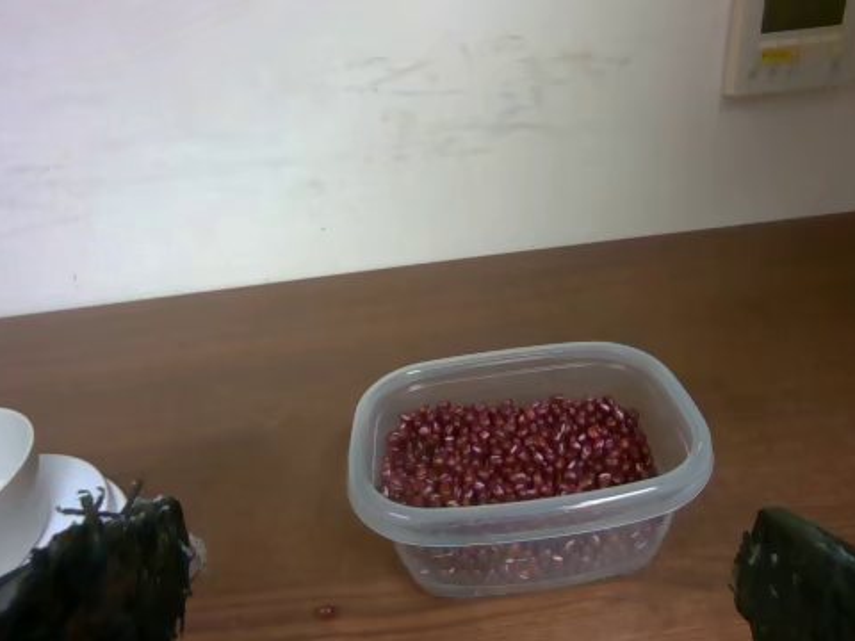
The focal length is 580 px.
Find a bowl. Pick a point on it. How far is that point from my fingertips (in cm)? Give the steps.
Where the fingertips would meet: at (471, 532), depth ~ 9.5 cm
Bowl: at (483, 551), depth ~ 24.1 cm
Ahead = object depth - fingertip depth = 24.1 - 9.5 = 14.6 cm
Right of the fingertips ~ 0.5 cm
Down from the fingertips ~ 6.2 cm
Total distance = sqrt(ahead**2 + right**2 + down**2) = sqrt(14.6**2 + 0.5**2 + 6.2**2) = 15.9 cm
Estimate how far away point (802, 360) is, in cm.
41.8
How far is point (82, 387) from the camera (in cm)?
46.9
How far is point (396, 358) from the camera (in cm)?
46.7
